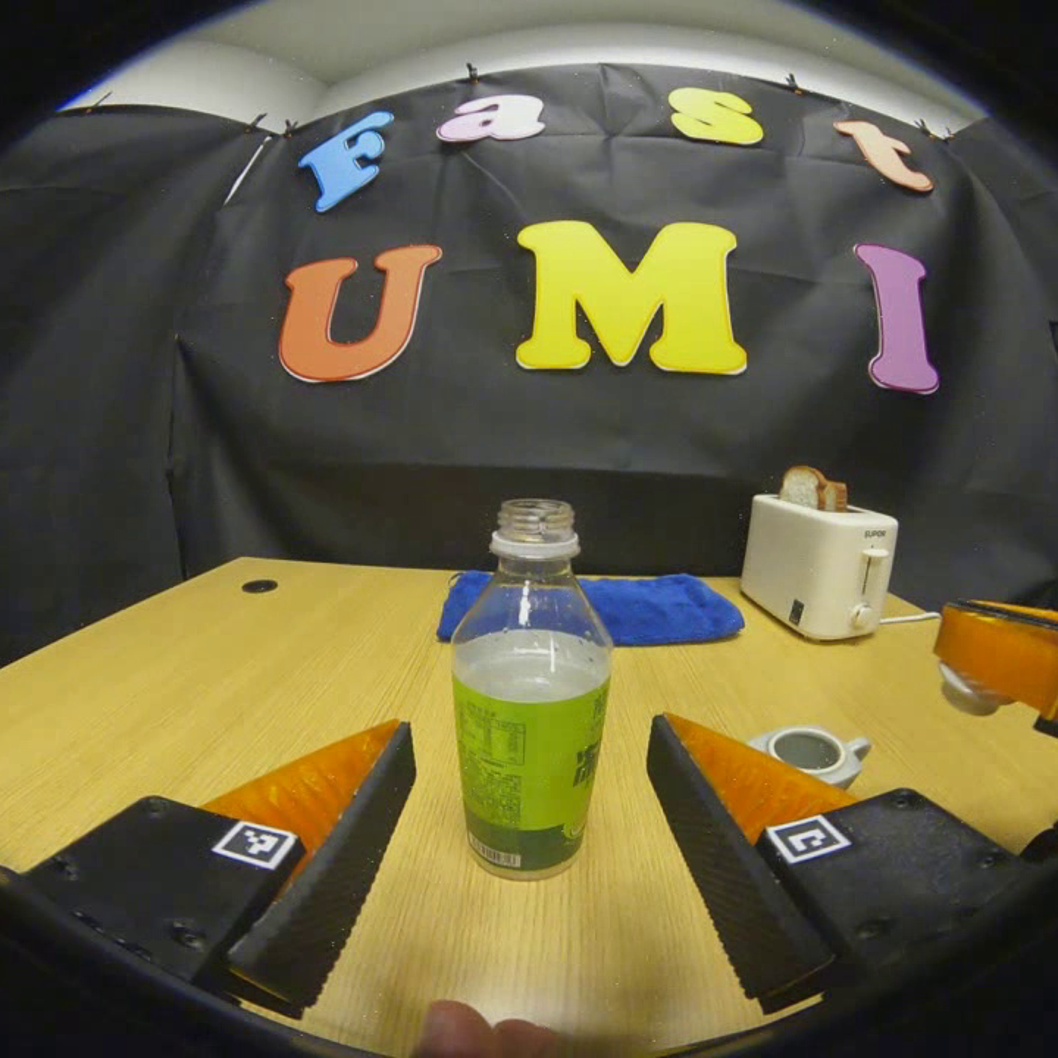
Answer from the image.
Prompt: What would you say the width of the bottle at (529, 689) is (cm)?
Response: About 5.1 centimeters.

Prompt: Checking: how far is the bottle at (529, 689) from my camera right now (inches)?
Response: The camera is 5.4 inches from the bottle at (529, 689).

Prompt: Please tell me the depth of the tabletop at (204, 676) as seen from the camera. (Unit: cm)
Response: Depth: 32.8 centimeters.

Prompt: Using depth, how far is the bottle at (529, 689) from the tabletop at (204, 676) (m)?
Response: Looks like 0.351 meters.

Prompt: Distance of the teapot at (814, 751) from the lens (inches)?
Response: 7.5 inches.

